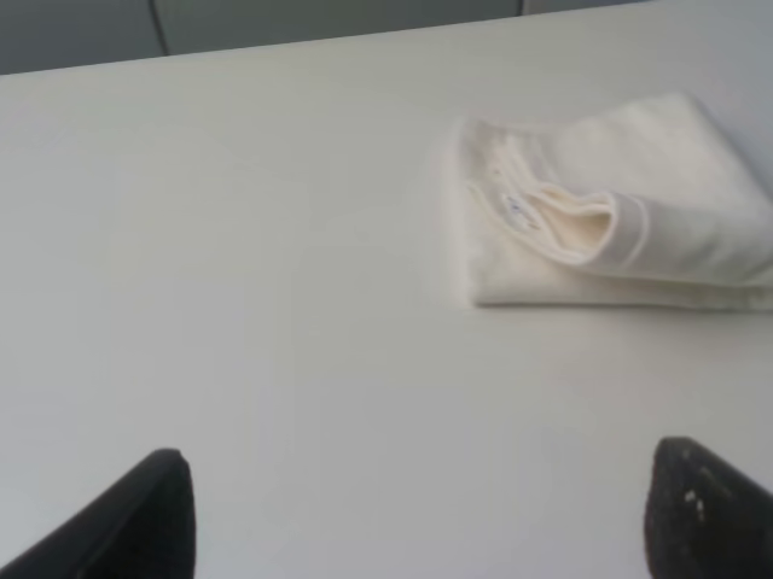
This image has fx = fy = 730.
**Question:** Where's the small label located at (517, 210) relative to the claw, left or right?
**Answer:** Right!

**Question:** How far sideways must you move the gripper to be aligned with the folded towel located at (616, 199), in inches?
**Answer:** It comes to 4.9 inches to the right.

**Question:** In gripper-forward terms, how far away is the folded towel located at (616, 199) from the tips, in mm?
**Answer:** Something like 296 millimeters.

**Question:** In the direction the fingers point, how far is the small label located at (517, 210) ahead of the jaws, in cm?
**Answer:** Estimated 37.2 centimeters.

